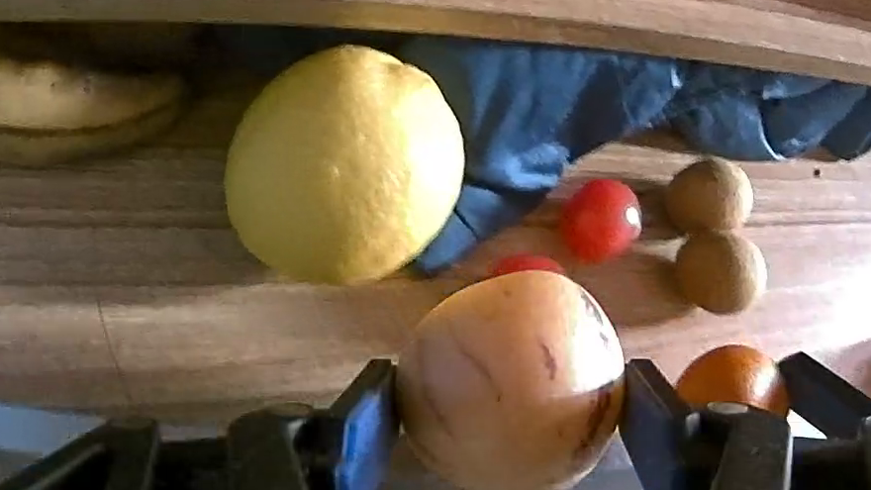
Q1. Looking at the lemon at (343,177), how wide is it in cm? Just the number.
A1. 5.3

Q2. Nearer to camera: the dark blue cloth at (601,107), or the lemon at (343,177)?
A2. lemon

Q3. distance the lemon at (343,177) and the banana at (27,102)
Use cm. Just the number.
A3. 8.8

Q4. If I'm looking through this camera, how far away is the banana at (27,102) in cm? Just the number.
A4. 15.5

